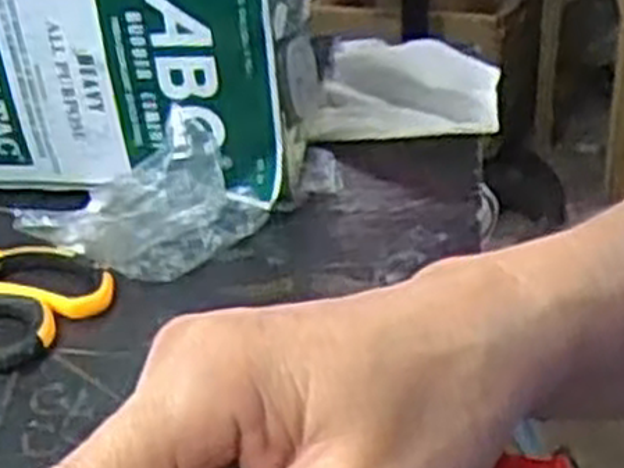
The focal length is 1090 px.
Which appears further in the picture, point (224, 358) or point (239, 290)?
point (239, 290)

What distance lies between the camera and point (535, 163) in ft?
6.239

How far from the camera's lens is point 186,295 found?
53.2cm

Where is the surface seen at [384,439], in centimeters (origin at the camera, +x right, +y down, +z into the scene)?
(1.5, 4.3, 22.5)

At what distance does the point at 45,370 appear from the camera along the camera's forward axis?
486mm

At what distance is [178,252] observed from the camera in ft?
1.765

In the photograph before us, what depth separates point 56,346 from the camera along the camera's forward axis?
50.1 cm

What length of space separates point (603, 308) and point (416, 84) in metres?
0.400

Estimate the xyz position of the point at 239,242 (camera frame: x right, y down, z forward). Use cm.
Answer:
(-3.7, 0.5, 55.6)

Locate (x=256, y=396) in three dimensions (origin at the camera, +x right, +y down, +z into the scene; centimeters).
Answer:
(-1.2, 3.4, 22.4)

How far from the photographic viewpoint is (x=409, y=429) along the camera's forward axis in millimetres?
228

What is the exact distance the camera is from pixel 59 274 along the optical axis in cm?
54.6

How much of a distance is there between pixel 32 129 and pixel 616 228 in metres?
0.361

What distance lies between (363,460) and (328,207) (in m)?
0.357

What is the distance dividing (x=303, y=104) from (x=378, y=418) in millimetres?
431

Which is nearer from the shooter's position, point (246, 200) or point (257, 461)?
point (257, 461)

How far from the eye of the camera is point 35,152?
58.6 centimetres

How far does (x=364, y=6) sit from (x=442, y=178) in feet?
3.973

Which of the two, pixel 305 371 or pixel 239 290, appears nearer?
pixel 305 371

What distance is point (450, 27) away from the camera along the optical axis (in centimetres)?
172.7

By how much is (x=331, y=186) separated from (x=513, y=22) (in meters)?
1.210
